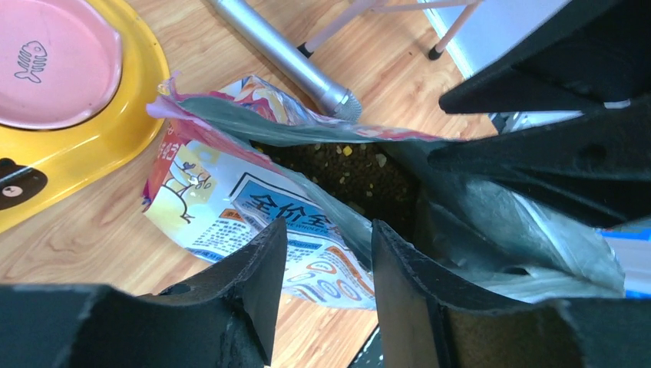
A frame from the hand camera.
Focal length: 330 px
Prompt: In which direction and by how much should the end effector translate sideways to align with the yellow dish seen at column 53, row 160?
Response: 9.6 in left

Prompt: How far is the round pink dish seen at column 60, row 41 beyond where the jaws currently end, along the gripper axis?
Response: 8.3 in

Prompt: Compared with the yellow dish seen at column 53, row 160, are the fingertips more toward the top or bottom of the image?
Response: bottom

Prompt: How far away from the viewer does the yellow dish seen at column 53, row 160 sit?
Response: 11.4 in

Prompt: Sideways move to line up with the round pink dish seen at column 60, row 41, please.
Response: 9.7 in left

